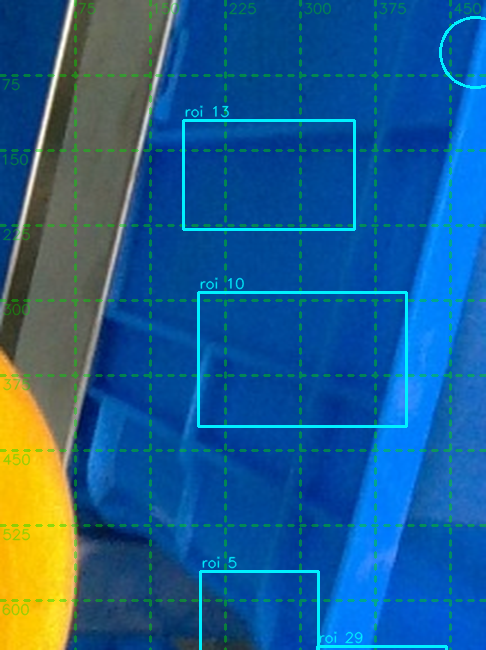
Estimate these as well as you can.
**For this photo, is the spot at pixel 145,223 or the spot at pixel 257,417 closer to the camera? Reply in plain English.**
The spot at pixel 257,417 is closer.

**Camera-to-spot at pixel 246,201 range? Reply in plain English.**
It's about 0.256 m away.

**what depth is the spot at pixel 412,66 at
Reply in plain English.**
Maybe 0.209 m.

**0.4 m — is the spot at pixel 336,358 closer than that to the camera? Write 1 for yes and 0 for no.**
1

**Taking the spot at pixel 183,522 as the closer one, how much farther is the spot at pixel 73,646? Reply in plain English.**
0.069 m behind.

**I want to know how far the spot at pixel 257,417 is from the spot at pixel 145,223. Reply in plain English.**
approx 0.096 m

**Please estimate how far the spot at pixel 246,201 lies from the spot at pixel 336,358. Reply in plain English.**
That's roughly 0.064 m.

